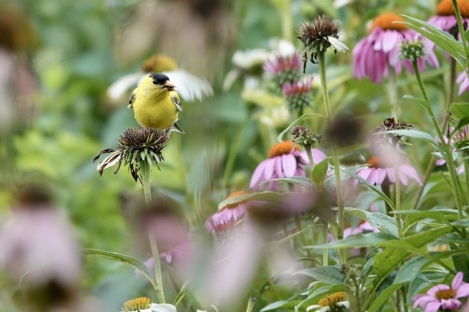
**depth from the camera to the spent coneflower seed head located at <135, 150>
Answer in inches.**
~34.1 inches.

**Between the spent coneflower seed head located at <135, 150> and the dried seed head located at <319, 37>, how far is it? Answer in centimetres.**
~21.0 centimetres.

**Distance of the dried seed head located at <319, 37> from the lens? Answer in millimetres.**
~877 millimetres.

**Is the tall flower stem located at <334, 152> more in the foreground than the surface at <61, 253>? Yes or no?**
No.

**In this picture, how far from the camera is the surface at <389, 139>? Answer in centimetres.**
~88.7 centimetres.

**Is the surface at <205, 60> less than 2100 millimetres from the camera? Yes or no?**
Yes.

